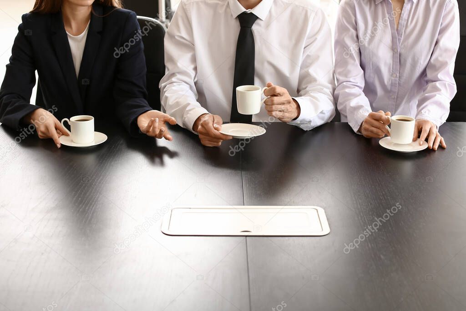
Question: Wider than 0.1 ft? I mean the white coffee cup at (80, 129).
Answer: Yes.

Question: How wide does the hand have to open to take the shirt cuff at (303, 115)? In feet, please. Reply in plain English.
Answer: The estimated width of the shirt cuff at (303, 115) is 0.2 ft.

Question: Please estimate the real-world length of the white saucer at (95, 142), taking its longest visible dimension. In feet, please. Reply in plain English.
Answer: Physically, the white saucer at (95, 142) is about 0.4 ft in length.

